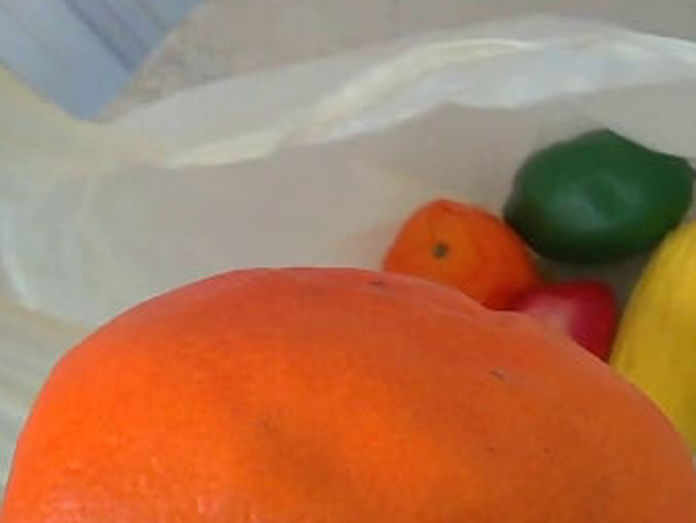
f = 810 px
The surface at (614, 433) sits 0.068 m from the camera.
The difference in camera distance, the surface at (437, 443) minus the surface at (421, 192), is -0.424 m.
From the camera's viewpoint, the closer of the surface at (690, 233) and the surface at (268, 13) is the surface at (690, 233).
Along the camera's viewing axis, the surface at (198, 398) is 0.069 m out.
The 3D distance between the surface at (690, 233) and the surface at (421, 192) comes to 0.168 m.
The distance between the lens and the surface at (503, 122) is 0.485 m.
